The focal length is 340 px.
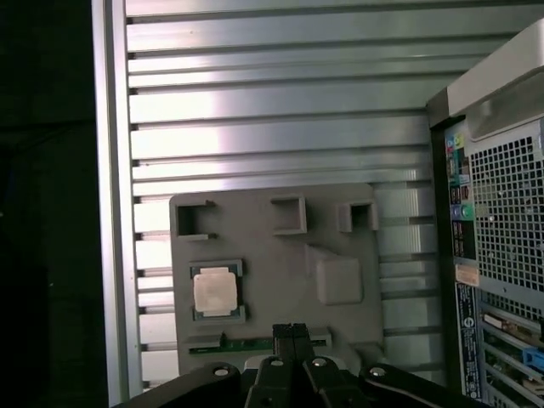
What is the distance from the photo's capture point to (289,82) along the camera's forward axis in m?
0.37

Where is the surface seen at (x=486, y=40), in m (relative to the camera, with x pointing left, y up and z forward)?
(-0.241, 0.186, 0.371)

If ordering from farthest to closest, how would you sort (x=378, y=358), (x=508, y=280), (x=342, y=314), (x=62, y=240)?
(x=62, y=240)
(x=342, y=314)
(x=378, y=358)
(x=508, y=280)

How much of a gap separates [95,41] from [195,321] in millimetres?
324

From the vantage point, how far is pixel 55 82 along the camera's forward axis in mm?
1210

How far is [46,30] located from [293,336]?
152.6 centimetres

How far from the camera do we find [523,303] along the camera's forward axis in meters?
0.25

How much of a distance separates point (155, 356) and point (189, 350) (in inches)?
2.21

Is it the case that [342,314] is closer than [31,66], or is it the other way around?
[342,314]

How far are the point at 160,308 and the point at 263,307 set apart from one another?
0.366ft

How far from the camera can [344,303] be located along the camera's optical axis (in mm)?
218

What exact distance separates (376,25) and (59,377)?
1419 millimetres

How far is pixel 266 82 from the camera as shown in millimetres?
370

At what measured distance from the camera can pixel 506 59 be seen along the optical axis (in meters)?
0.23

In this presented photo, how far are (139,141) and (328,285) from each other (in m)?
0.27

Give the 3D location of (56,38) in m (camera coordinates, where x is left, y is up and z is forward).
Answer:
(0.780, 0.616, 1.217)

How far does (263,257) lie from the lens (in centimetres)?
35.7

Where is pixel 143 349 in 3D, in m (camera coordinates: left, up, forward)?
(0.138, -0.154, 0.363)

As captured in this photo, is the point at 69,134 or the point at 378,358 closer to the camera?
the point at 378,358

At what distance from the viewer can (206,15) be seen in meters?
0.37

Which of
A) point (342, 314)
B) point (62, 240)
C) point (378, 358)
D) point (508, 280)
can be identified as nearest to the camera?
point (508, 280)

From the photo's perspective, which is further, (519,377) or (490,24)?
(490,24)

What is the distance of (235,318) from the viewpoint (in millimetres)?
343
